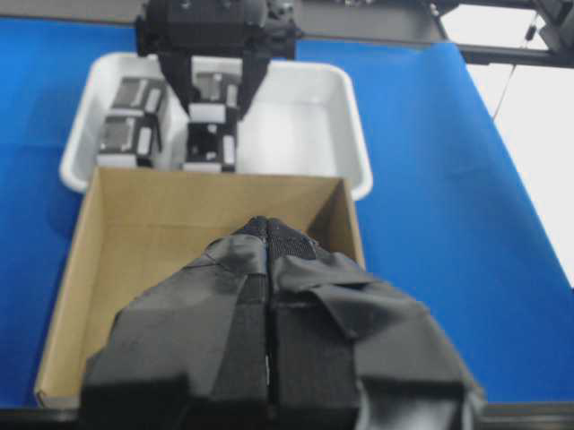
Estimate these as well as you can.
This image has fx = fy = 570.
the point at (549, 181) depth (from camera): 72.0 centimeters
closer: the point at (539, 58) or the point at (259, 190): the point at (259, 190)
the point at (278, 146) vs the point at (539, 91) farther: the point at (539, 91)
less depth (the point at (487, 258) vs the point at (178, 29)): the point at (178, 29)
